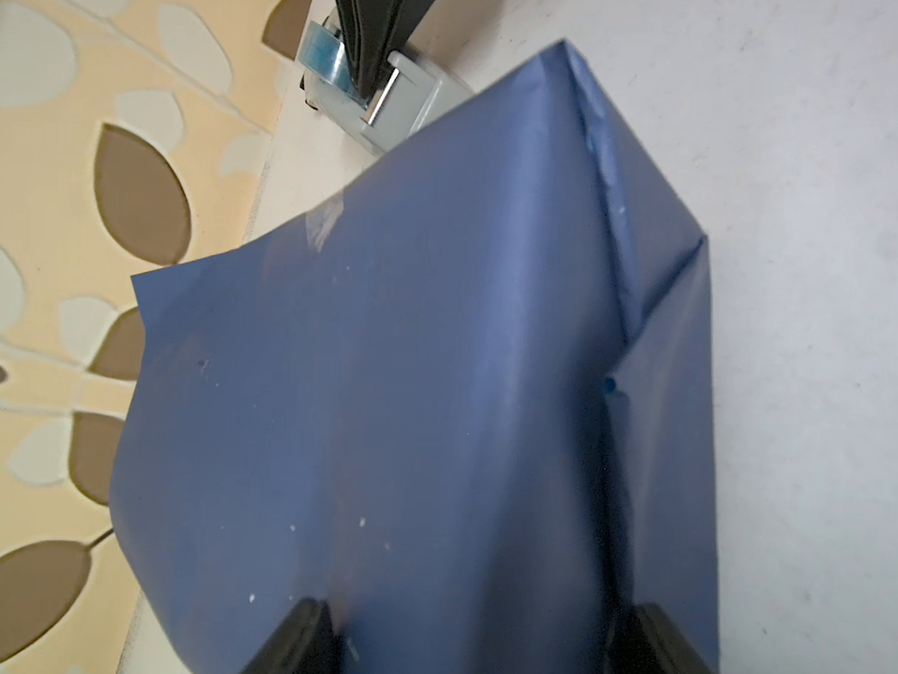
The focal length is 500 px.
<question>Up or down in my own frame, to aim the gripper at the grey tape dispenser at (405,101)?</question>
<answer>Up</answer>
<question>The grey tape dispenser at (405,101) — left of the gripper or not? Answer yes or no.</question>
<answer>Yes</answer>
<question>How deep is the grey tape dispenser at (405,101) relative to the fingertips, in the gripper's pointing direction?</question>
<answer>19.2 cm</answer>
